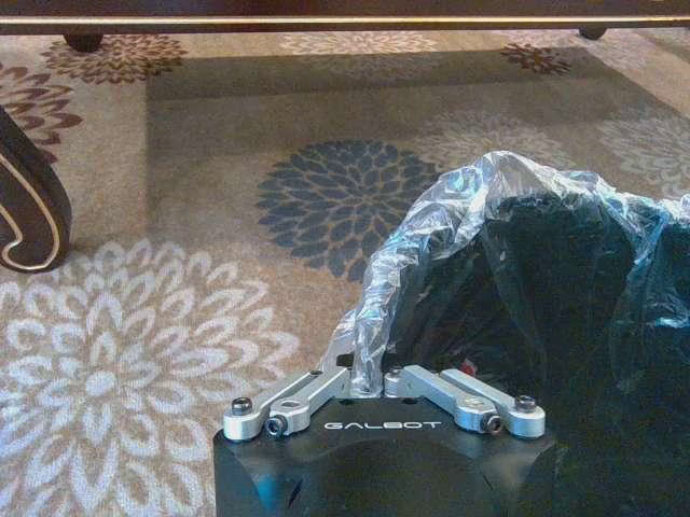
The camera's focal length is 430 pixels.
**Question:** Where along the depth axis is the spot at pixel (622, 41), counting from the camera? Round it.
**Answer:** 144 cm

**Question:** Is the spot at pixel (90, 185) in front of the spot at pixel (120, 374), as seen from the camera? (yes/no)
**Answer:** no

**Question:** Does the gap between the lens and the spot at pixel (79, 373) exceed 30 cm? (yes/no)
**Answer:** yes

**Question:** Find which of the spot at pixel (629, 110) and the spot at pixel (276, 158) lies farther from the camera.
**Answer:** the spot at pixel (629, 110)

